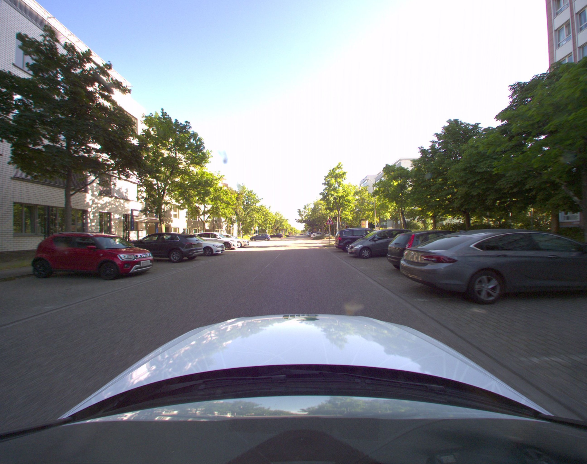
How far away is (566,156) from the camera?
8562mm

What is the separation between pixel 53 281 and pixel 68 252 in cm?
101

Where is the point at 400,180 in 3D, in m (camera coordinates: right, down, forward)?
(8.47, -4.11, 18.12)

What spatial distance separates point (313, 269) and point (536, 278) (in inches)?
248

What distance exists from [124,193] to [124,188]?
1.75ft

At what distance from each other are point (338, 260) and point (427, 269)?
23.8 ft

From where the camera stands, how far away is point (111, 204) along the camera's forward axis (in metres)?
20.6

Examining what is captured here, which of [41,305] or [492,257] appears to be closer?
[492,257]

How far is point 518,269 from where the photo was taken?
171 inches

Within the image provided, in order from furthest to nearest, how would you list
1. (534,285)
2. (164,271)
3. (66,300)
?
(164,271), (66,300), (534,285)

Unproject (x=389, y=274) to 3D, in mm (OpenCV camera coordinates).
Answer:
(3256, 1517, 7802)

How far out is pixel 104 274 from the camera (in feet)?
24.7

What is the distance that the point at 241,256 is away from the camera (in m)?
15.0

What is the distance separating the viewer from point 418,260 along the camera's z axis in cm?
503

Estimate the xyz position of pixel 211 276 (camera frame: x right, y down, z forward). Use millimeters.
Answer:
(-3073, 1628, 7858)

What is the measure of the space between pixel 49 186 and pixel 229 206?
1627 centimetres

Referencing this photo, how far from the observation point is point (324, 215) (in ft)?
150

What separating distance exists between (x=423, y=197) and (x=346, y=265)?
11.6 meters

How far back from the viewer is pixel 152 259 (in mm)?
8731

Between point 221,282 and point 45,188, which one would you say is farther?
point 45,188

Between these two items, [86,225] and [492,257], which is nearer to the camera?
[492,257]

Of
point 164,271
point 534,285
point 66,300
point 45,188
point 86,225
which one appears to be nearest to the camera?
point 534,285

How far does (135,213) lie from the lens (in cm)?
2352
